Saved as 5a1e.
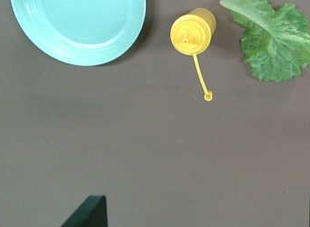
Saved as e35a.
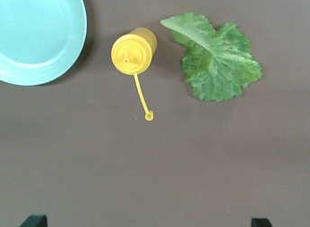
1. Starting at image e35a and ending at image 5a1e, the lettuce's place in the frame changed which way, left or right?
right
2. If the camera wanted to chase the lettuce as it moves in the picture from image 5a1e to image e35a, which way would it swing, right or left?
left
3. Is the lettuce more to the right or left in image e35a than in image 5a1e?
left
